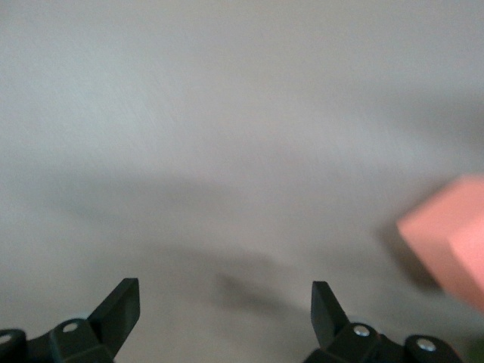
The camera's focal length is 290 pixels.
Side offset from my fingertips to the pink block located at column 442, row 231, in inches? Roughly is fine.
5 in right
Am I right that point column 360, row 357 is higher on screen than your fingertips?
no
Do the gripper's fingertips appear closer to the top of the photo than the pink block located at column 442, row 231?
no
